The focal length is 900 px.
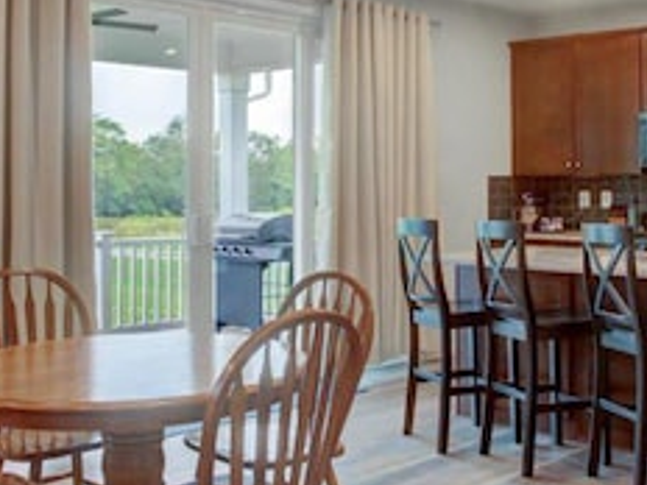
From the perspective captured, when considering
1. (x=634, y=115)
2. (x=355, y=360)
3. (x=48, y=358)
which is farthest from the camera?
(x=634, y=115)

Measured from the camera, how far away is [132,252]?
4.86 m

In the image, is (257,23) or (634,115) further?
(634,115)

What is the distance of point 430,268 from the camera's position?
4.46 m

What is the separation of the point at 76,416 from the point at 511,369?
9.73 feet

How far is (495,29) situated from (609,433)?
3764 mm

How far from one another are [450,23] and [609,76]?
4.07ft

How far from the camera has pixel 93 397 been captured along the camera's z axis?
217 centimetres

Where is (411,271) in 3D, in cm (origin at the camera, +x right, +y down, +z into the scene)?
(48, 15, 488)

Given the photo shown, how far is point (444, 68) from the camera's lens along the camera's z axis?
6.43 m

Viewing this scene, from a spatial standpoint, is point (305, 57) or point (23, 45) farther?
point (305, 57)

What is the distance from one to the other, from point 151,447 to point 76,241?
84.1 inches

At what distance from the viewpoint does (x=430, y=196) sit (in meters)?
6.09

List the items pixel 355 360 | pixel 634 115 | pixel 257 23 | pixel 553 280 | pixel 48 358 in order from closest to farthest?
pixel 355 360, pixel 48 358, pixel 553 280, pixel 257 23, pixel 634 115

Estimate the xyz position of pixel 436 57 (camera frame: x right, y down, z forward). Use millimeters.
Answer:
(816, -1329, 6365)

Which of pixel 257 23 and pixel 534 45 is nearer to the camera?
pixel 257 23

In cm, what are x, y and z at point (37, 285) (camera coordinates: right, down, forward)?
(-128, 19, 420)

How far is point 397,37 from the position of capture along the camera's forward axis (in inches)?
232

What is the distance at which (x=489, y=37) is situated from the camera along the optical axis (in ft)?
22.4

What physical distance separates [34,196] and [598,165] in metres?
4.12

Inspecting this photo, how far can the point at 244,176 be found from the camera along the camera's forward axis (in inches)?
211

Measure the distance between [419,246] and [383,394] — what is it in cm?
133

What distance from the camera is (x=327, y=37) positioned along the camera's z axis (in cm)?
556
